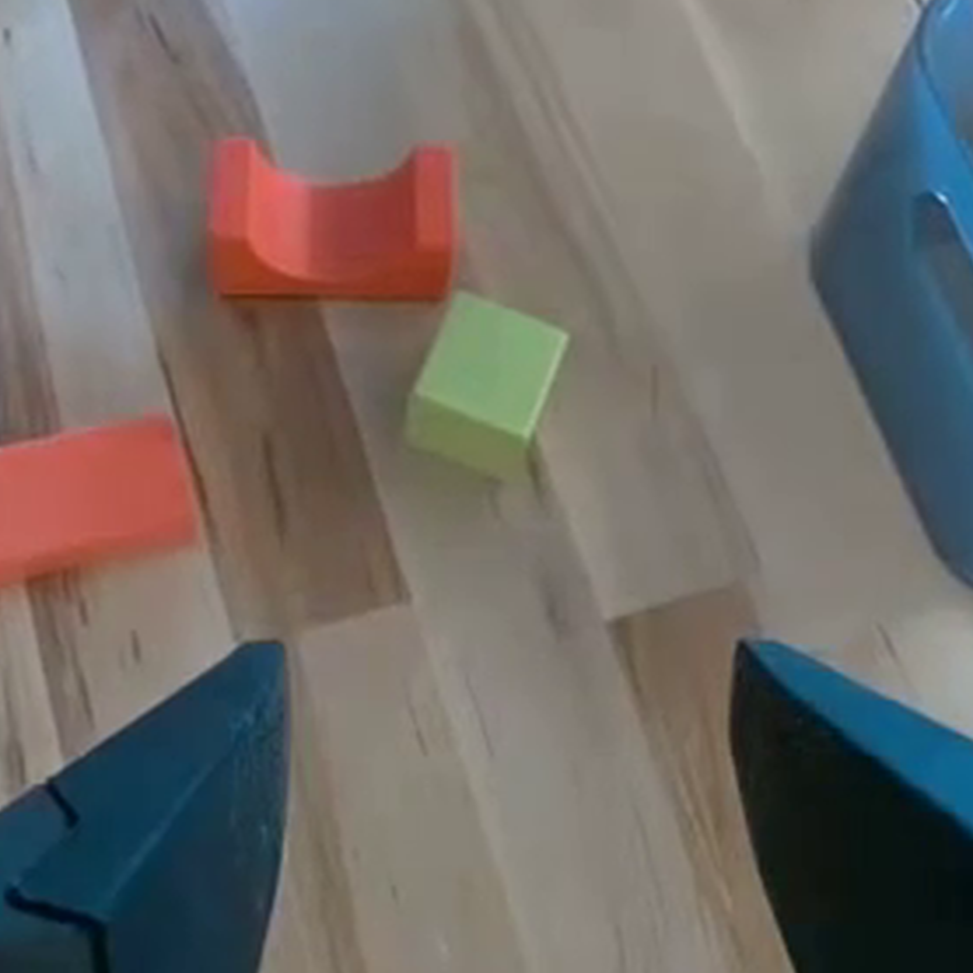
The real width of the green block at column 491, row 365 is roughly 3.0 cm.
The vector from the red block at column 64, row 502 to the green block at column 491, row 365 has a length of 10.5 cm.
